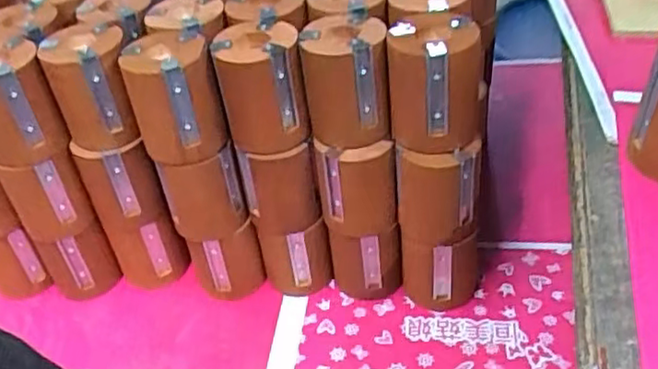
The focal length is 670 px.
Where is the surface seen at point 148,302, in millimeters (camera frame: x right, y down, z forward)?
(-211, 138, 787)

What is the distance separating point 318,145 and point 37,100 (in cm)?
27.0

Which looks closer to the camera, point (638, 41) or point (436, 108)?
point (436, 108)

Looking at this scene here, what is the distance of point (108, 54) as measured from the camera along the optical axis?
62.0 cm

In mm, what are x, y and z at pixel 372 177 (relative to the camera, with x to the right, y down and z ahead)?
(42, -7, 653)

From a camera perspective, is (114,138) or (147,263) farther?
(147,263)

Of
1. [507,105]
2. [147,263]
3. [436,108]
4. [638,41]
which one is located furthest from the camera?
[507,105]

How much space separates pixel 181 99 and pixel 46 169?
180mm

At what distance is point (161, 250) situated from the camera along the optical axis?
760 millimetres

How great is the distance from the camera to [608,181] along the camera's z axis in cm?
52.3

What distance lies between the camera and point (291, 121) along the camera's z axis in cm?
63.4

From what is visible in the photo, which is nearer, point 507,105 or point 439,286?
point 439,286

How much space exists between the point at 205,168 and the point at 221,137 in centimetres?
4.2

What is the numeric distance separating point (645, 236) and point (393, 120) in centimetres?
24.3

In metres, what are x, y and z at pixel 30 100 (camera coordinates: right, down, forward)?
(-0.280, -0.079, 0.631)

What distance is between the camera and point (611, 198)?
50.9 centimetres

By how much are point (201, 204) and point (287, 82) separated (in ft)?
0.556

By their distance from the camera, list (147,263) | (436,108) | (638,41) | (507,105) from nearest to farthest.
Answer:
1. (436,108)
2. (638,41)
3. (147,263)
4. (507,105)

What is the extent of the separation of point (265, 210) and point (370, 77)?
7.20 inches

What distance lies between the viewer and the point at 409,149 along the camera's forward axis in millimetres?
635

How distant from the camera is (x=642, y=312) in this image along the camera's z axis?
42.3cm

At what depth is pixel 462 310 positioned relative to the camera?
2.405 ft

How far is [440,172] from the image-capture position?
24.86 inches
